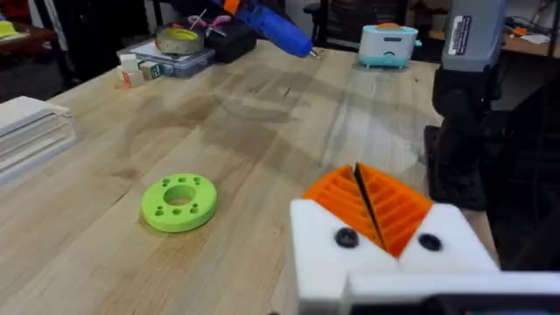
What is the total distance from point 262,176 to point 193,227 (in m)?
0.13

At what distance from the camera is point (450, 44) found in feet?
1.30

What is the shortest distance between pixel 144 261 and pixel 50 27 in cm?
271.9

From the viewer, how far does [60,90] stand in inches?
100.81

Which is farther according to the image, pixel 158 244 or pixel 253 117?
pixel 253 117

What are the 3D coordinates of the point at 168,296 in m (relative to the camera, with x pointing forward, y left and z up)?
(0.301, 0.103, -0.128)

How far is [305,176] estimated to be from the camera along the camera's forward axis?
455 millimetres

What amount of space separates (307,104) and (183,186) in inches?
13.07

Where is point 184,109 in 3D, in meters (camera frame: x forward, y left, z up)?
(0.603, 0.177, 0.096)

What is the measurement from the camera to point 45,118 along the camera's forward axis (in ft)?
1.56

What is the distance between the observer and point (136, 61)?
65.1 cm

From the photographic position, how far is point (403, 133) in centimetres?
56.2

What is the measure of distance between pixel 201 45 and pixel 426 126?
53.3 cm

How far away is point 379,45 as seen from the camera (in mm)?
787

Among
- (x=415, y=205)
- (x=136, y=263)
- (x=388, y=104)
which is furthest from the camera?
(x=388, y=104)

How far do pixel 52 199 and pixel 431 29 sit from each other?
2.17 meters

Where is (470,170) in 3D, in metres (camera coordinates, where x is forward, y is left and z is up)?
(0.457, -0.277, -0.014)

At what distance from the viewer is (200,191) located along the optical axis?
39.3 centimetres

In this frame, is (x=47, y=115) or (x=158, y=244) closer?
(x=158, y=244)

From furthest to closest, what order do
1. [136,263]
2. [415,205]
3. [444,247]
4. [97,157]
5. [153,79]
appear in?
[153,79] > [97,157] > [136,263] > [415,205] > [444,247]

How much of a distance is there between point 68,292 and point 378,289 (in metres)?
0.32

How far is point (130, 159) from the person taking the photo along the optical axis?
0.47 m

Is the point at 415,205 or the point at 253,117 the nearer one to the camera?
the point at 415,205
